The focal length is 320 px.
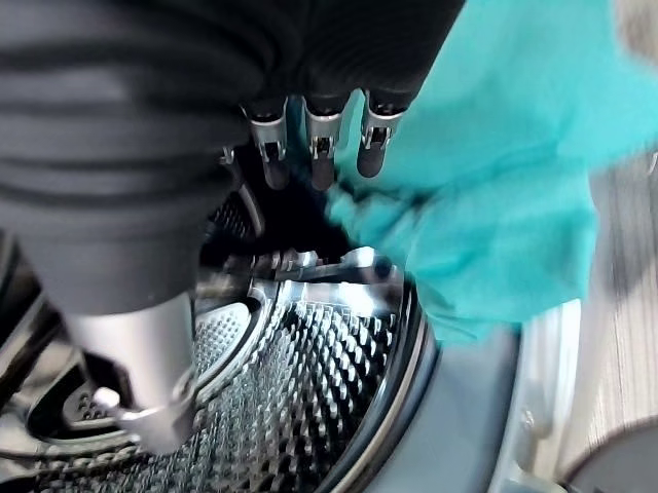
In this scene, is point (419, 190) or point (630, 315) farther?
point (630, 315)

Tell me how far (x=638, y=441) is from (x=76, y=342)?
0.984 feet

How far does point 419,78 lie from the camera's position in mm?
87

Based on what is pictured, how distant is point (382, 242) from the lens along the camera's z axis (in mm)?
199

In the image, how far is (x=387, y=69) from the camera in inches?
3.11

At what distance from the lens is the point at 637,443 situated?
0.20m

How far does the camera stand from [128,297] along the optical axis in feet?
0.20

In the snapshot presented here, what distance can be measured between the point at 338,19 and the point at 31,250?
70mm

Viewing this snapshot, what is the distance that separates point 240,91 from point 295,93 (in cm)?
2.8

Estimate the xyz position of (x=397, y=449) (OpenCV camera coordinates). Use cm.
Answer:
(4.5, 10.0, 17.5)

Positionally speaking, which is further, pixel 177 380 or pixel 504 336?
pixel 504 336

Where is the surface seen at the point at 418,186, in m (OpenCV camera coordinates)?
(0.063, -0.046, 0.195)

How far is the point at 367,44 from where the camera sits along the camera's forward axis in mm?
70

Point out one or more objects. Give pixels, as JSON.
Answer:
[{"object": "drum", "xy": [309, 349]}]

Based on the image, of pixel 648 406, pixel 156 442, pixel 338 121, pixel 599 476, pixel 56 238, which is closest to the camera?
pixel 56 238

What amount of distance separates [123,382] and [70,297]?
0.02 meters

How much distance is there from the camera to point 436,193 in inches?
7.46

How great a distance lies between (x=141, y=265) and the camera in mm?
62
